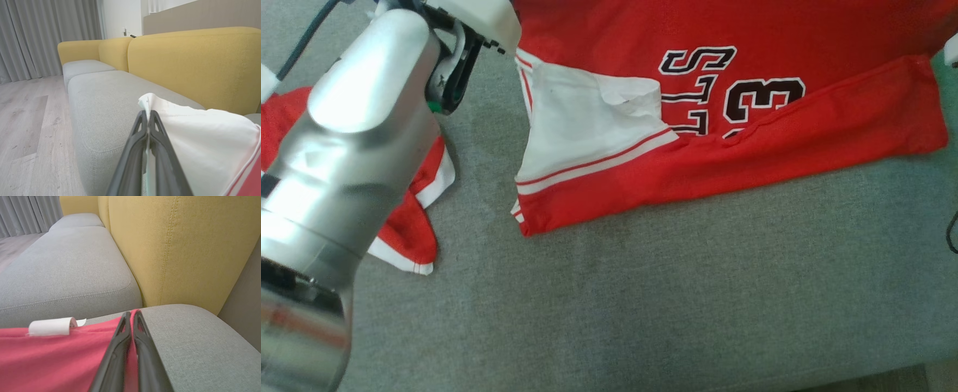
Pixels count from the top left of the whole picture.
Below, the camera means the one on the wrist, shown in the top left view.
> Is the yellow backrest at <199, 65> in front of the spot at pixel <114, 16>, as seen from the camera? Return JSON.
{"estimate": true}
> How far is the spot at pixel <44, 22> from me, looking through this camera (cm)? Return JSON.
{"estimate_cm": 271.9}
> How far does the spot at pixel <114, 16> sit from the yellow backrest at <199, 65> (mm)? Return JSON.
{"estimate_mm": 2053}
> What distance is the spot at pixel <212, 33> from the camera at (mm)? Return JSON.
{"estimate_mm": 584}
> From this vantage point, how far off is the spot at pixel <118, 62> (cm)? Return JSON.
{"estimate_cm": 162.4}
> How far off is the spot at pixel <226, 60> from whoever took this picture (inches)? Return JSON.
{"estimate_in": 19.9}
